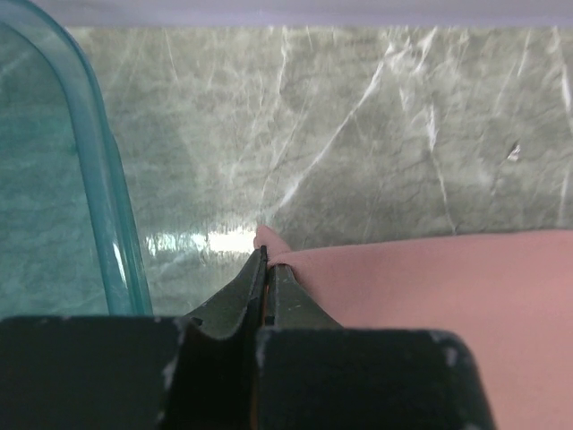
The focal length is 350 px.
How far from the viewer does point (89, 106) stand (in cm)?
16.1

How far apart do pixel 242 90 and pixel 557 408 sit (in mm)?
314

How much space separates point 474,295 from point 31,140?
1.070ft

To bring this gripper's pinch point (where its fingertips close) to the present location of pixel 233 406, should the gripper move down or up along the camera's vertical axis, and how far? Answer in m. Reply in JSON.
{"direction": "down", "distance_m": 0.017}

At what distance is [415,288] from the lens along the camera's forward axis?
24.1 centimetres

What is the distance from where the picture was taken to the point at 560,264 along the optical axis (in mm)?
237

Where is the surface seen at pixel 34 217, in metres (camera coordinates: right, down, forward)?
(-0.173, 0.000, 0.239)

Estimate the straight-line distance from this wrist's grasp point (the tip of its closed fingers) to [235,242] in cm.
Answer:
9.5

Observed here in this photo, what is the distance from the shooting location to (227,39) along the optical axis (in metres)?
0.25

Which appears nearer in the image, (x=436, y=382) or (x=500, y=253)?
(x=436, y=382)

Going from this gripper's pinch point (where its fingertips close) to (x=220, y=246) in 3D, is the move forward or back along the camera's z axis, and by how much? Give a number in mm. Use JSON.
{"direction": "forward", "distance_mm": 90}

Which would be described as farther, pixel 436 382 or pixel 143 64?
pixel 143 64

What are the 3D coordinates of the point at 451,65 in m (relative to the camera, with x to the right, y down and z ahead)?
(0.118, -0.107, 0.245)

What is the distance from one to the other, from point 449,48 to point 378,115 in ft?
0.23

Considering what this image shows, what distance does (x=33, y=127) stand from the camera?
0.794 ft

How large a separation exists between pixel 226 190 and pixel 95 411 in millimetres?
216

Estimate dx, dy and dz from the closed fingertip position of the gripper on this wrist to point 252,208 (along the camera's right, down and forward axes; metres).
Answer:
(-0.016, -0.024, 0.091)

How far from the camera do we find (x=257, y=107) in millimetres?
244

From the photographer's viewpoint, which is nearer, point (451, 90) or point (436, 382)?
point (436, 382)

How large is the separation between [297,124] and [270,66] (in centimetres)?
4.6

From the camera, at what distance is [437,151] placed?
0.24 m

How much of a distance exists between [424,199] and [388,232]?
0.03 meters

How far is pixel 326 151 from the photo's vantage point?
242 mm

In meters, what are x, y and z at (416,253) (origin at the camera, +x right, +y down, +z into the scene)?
(0.090, 0.025, 0.239)

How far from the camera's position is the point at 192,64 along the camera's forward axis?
0.24m
